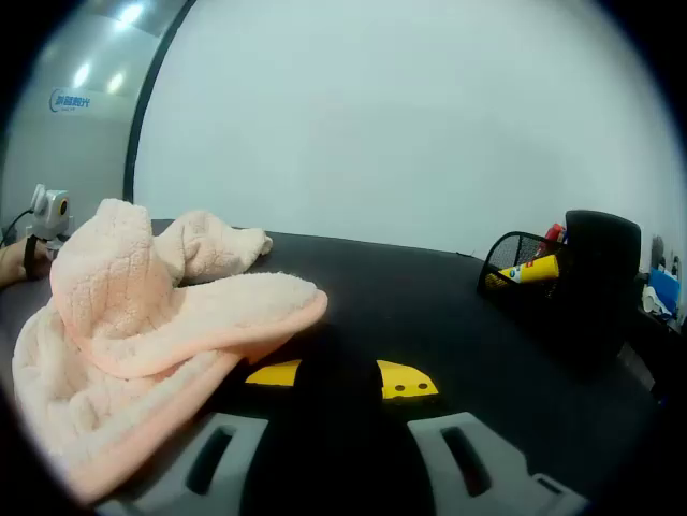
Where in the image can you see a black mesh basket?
[526,274]

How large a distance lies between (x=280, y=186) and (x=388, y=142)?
30.8cm

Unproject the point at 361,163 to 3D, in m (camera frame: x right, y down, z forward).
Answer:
(0.047, -0.236, 0.538)

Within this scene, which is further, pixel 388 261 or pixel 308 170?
pixel 308 170

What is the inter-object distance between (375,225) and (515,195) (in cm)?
42.4

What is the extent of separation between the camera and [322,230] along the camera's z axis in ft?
1.946

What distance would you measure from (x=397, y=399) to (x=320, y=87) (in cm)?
68.1

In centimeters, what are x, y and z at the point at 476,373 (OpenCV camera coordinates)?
(9.1, 7.9, 12.0)

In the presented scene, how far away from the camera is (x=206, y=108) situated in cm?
55.2

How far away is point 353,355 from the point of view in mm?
145

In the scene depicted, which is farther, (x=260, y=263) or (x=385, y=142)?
(x=385, y=142)

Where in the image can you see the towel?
(150, 333)

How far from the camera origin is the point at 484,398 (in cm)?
9.6

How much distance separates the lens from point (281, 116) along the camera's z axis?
1.752 ft

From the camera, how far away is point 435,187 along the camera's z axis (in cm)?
52.3

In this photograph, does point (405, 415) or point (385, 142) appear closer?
point (405, 415)

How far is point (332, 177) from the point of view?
55.8cm

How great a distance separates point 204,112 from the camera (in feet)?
1.827

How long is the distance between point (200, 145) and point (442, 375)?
33.47 inches
